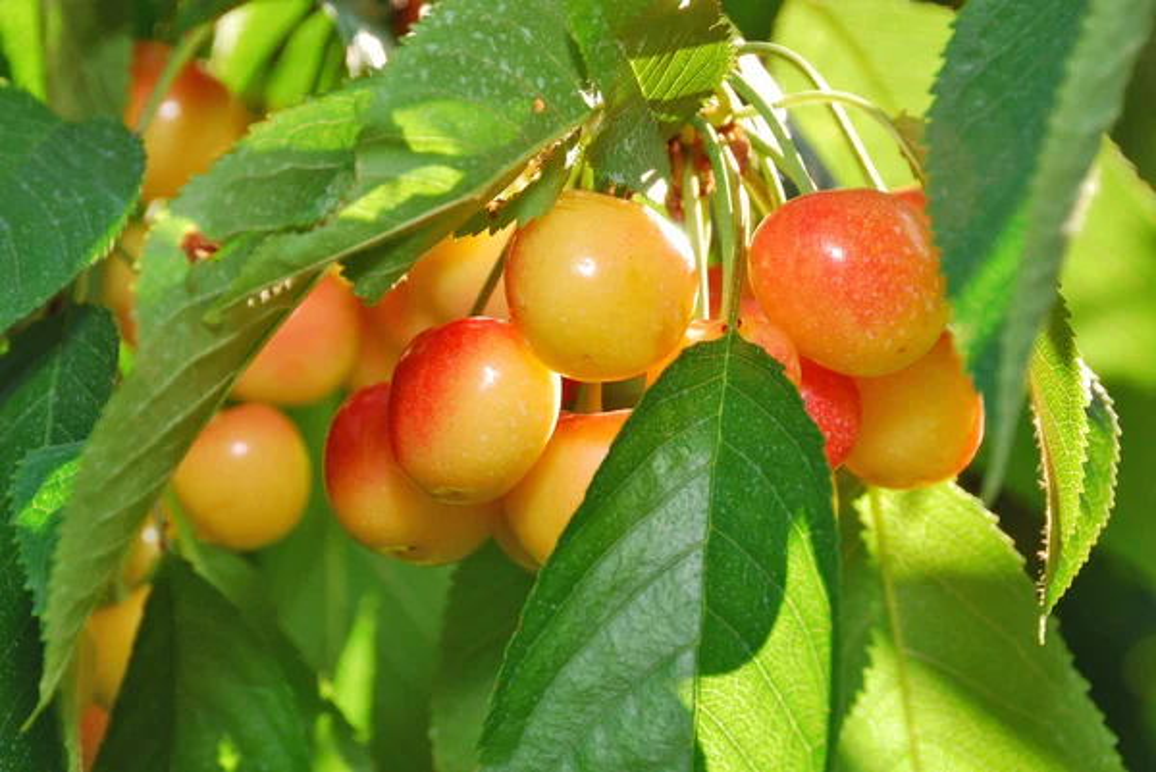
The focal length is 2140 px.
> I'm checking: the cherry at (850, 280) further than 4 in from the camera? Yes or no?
Yes.
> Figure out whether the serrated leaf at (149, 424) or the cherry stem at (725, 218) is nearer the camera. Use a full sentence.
Between the cherry stem at (725, 218) and the serrated leaf at (149, 424), the lens is nearest to the serrated leaf.
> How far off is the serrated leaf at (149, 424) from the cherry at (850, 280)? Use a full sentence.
The segment joining the cherry at (850, 280) and the serrated leaf at (149, 424) has a length of 3.2 in.
